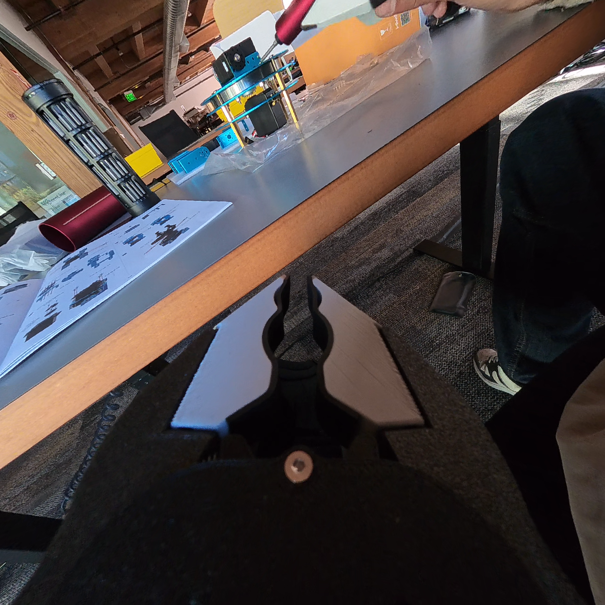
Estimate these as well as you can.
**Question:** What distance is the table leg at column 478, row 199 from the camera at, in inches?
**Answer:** 30.4in

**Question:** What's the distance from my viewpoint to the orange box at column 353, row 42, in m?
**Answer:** 0.518m

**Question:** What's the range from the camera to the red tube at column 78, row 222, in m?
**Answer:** 0.457m

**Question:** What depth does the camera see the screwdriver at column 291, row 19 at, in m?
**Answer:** 0.234m

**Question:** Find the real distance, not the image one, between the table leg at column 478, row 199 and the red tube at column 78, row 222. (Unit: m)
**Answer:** 1.003m

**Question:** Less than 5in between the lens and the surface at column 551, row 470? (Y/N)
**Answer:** N

